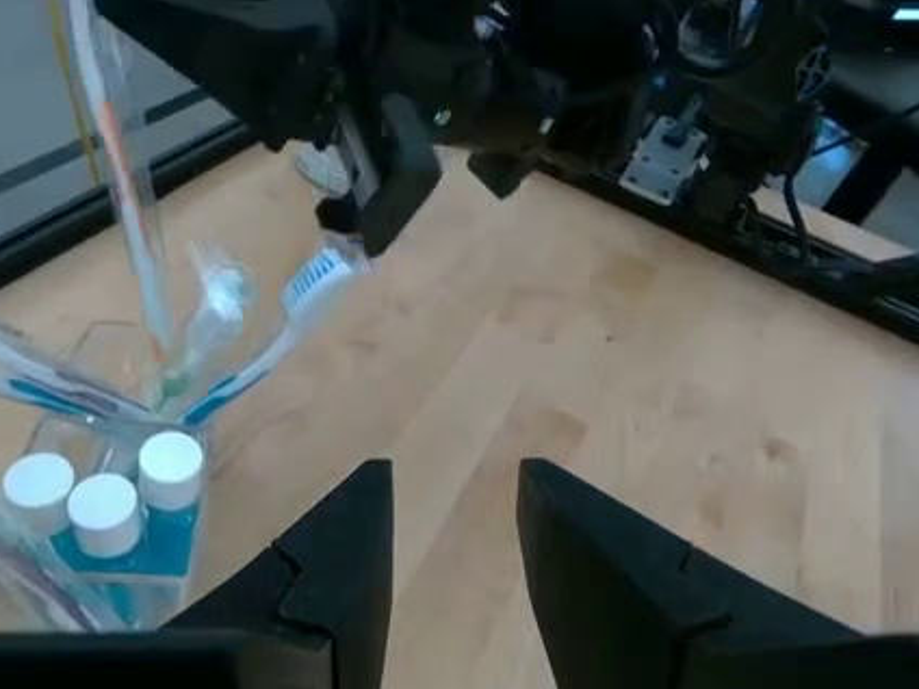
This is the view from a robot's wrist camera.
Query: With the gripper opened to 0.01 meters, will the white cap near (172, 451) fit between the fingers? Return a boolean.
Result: False
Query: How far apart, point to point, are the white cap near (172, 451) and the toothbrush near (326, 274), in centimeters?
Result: roughly 8.7 centimeters
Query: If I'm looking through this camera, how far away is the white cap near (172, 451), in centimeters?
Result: Roughly 25.3 centimeters.
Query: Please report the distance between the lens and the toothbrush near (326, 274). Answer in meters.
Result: It's roughly 0.233 meters from the lens.
